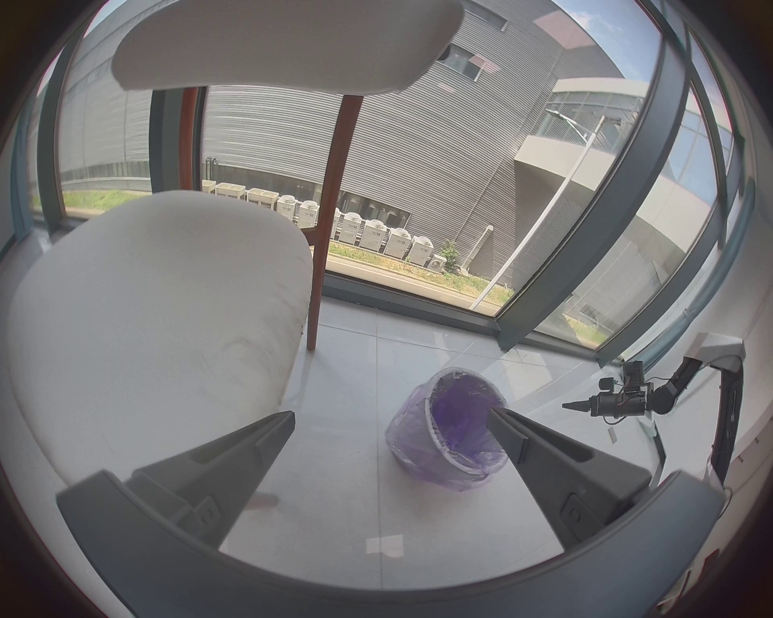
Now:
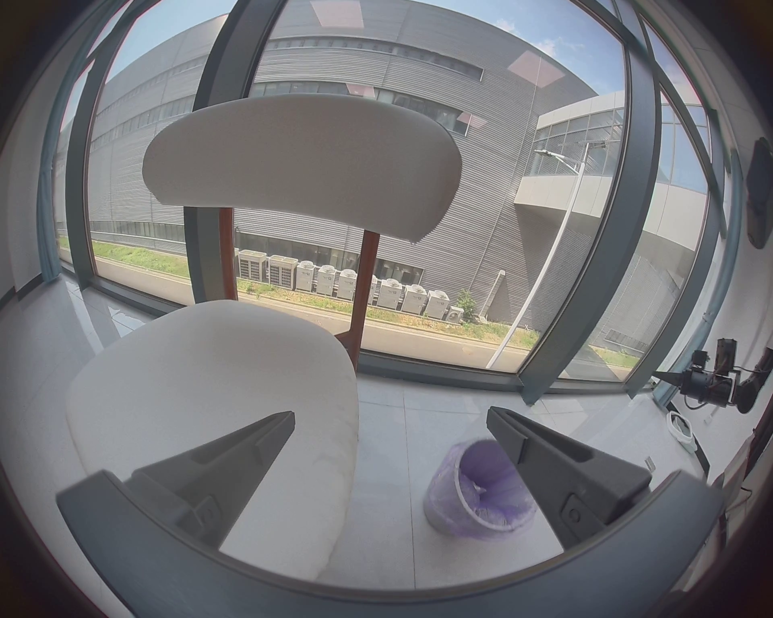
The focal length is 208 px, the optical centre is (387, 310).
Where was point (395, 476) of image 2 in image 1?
[362, 408]
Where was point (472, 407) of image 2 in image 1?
[447, 344]
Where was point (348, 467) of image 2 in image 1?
[276, 363]
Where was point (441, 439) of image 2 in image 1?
[413, 373]
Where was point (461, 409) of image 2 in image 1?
[435, 344]
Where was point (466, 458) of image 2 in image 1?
[439, 390]
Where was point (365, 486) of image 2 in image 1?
[329, 417]
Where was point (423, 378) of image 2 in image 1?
[399, 309]
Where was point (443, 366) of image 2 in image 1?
[420, 299]
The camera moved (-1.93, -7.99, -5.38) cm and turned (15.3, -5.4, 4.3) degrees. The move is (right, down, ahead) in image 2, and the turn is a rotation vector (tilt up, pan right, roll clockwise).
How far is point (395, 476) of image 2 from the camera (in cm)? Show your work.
Same point in image 1: (362, 408)
Lens distortion: too large to triangulate
Depth ≈ 49.6 cm
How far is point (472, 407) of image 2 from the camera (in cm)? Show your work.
Same point in image 1: (447, 344)
Lens distortion: too large to triangulate
Depth ≈ 77.1 cm
